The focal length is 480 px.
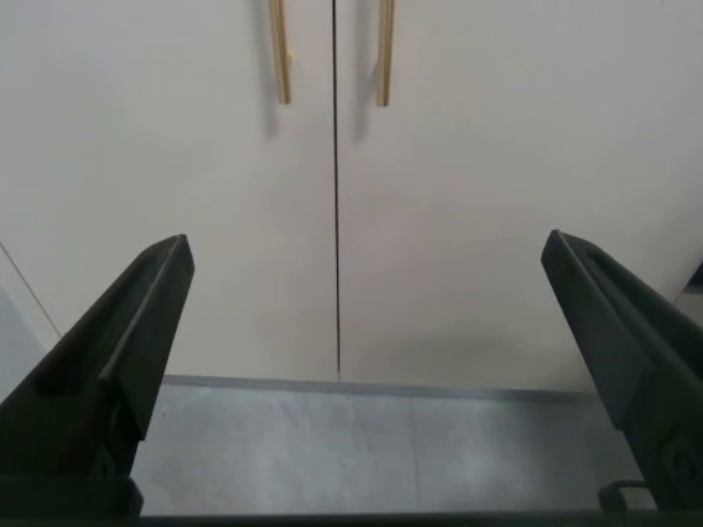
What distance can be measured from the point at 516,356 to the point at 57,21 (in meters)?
0.633

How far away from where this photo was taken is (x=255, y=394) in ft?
2.741

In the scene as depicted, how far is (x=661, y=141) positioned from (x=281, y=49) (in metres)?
0.337

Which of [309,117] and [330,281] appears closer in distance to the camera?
[309,117]

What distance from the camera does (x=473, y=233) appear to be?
0.499 meters

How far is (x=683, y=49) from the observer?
1.205 ft

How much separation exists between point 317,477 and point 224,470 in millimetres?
149

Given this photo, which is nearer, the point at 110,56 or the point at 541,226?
the point at 110,56

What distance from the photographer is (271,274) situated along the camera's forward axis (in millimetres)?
546

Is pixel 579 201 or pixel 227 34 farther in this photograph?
pixel 579 201

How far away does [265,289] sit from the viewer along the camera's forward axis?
1.853 feet

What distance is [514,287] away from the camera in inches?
22.05

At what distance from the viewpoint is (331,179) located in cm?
45.2

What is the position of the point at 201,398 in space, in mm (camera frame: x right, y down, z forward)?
(-266, 240, 826)

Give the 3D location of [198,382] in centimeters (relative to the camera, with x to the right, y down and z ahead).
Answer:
(-27.5, 21.4, 83.9)

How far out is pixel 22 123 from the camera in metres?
0.411

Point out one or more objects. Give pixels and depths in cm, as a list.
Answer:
- cabinet doors [454, 218]: 48.6 cm

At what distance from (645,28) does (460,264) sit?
0.876 feet
